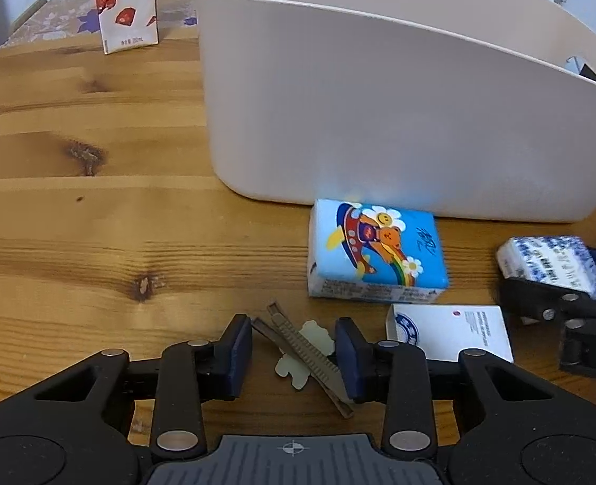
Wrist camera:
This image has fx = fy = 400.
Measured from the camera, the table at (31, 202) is 19 cm away.
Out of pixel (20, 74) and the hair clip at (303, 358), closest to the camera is the hair clip at (303, 358).
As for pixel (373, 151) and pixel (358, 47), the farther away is pixel (373, 151).
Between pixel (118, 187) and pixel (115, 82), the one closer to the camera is pixel (118, 187).
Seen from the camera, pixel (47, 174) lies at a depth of 21 cm.
